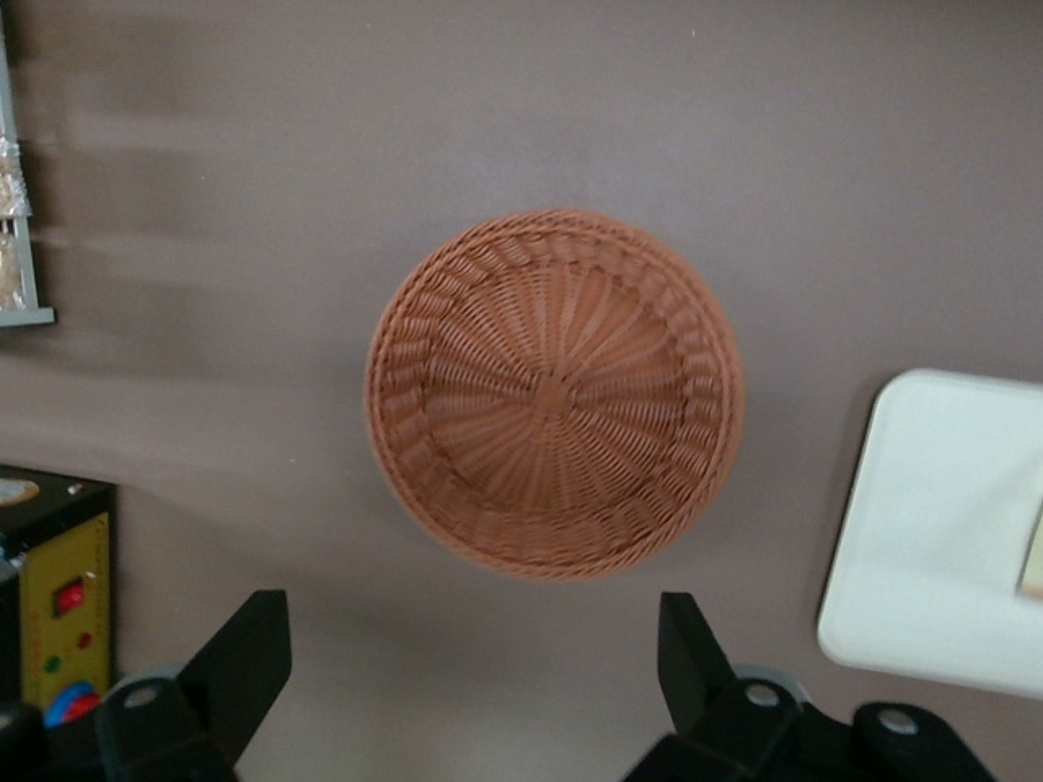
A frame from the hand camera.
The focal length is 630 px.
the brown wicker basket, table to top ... 0.060 m
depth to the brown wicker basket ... 0.537 m
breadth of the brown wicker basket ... 0.290 m
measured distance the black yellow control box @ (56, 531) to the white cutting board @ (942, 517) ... 0.753 m
